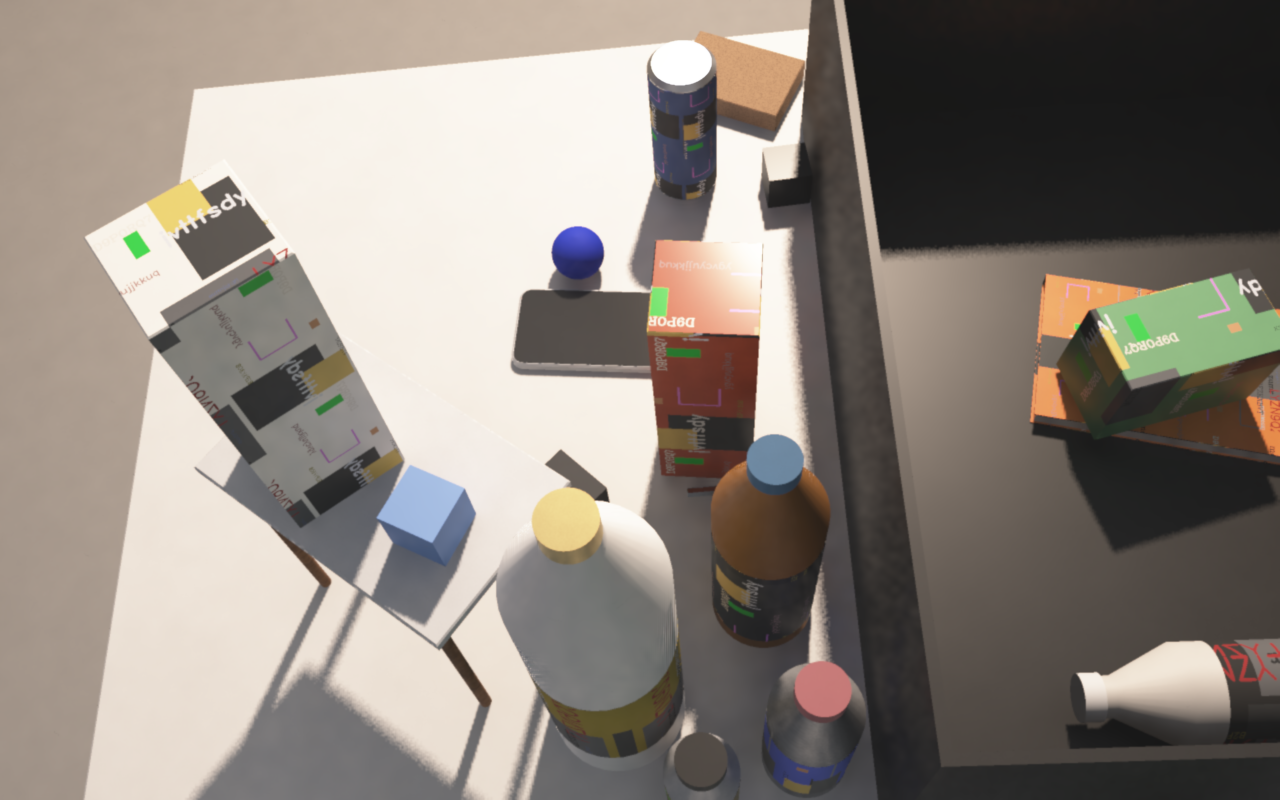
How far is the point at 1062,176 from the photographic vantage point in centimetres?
96.5

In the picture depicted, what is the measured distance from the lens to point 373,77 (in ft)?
3.514

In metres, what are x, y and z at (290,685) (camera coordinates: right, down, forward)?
(-0.239, 0.196, 0.796)

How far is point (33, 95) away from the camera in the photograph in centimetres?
233.2

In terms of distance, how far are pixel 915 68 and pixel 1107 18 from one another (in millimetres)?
150

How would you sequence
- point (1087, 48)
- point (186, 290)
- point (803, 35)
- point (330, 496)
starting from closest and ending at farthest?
point (186, 290) < point (330, 496) < point (1087, 48) < point (803, 35)

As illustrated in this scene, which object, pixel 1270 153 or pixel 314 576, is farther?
pixel 1270 153

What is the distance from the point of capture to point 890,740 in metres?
0.676

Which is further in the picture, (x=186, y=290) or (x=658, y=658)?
(x=658, y=658)

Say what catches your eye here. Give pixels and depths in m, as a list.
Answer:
- bottle [1191, 693]: 0.693 m
- box [249, 339]: 0.511 m

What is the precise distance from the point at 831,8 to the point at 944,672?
1.488ft

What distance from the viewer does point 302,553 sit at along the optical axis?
0.776 meters

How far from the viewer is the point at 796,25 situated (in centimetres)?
230.0

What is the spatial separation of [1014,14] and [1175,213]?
20.8 centimetres

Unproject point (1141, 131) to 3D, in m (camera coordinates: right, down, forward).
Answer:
(0.424, -0.227, 0.983)

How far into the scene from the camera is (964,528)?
819 millimetres

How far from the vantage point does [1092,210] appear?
946mm

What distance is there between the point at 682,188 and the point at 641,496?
27.2cm
